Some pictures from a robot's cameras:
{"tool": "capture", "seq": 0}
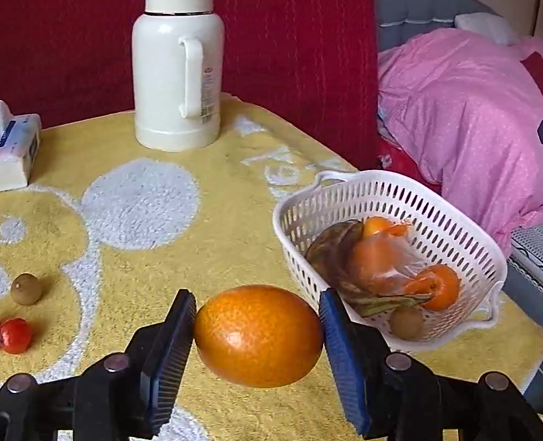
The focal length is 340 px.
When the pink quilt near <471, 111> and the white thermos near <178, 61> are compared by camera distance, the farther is the pink quilt.
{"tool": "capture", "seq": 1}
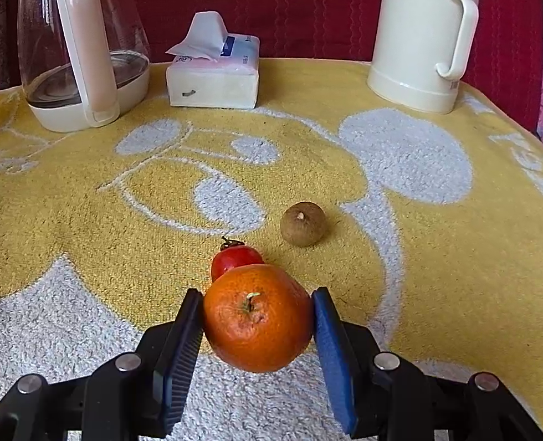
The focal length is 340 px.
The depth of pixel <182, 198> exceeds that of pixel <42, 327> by 7.9 cm.
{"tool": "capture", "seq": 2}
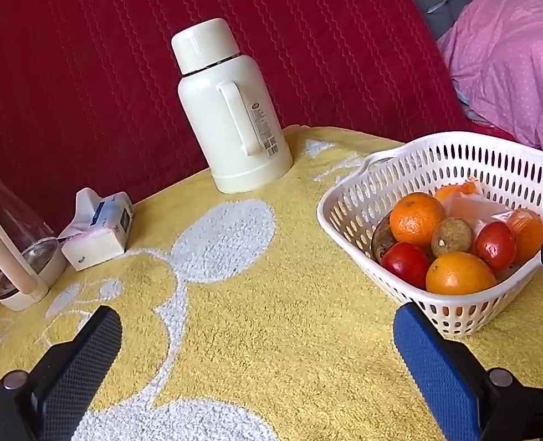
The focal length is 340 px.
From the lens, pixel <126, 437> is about 19.6 cm away.
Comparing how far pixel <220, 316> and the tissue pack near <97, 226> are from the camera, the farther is the tissue pack near <97, 226>.
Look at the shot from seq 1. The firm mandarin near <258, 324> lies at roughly 10.1 cm from the camera.
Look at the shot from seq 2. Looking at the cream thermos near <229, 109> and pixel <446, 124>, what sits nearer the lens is the cream thermos near <229, 109>.
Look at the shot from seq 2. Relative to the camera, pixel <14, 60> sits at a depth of 75.7 cm.
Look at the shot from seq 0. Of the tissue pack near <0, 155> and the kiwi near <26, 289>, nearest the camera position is the kiwi.
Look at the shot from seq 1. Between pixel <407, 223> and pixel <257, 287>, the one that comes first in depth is pixel <257, 287>.
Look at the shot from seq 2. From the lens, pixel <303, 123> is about 99.7 cm away.
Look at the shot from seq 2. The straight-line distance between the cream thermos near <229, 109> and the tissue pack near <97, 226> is 24.1 cm.
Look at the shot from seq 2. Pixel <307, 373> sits 20.9 cm from the camera.
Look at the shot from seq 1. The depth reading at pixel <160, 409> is 6.7 cm.
